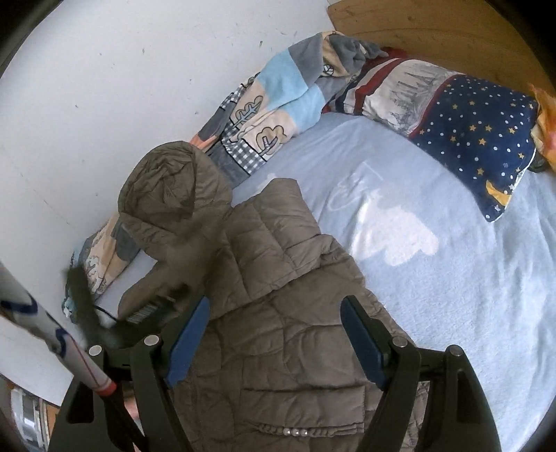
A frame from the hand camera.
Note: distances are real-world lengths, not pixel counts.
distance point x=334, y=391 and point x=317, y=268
about 15 cm
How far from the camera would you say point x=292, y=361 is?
about 20 cm
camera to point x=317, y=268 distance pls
about 26 cm
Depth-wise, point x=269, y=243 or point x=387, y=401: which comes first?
point x=387, y=401
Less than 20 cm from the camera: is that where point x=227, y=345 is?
no
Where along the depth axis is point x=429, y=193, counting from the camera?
about 27 cm
